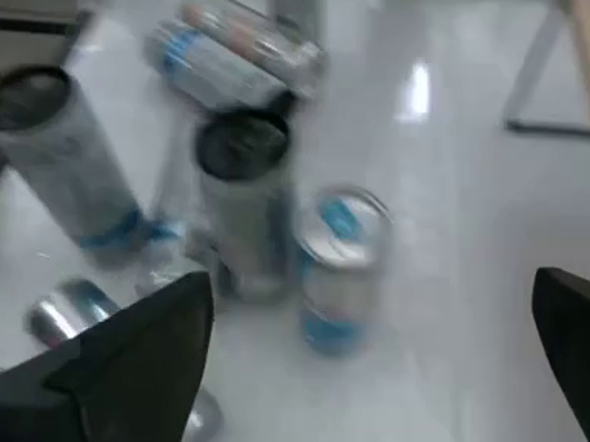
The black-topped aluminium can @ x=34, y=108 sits 0.277m from the camera.
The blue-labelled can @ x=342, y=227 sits 0.264m from the camera.
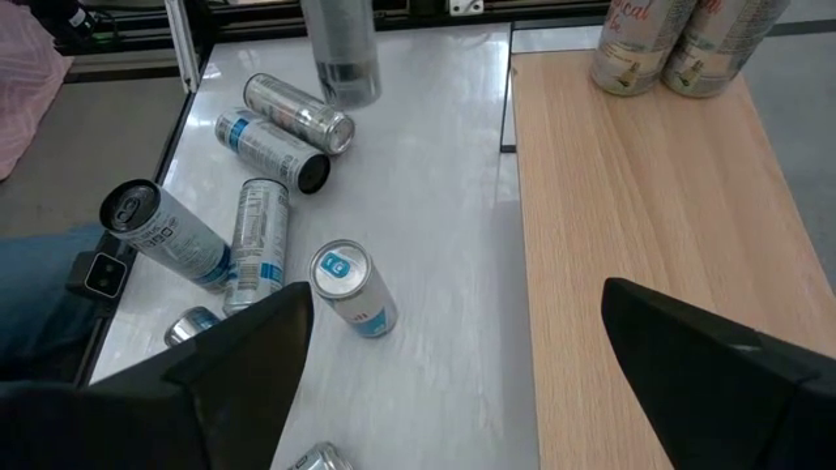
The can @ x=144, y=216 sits 0.359m from the camera.
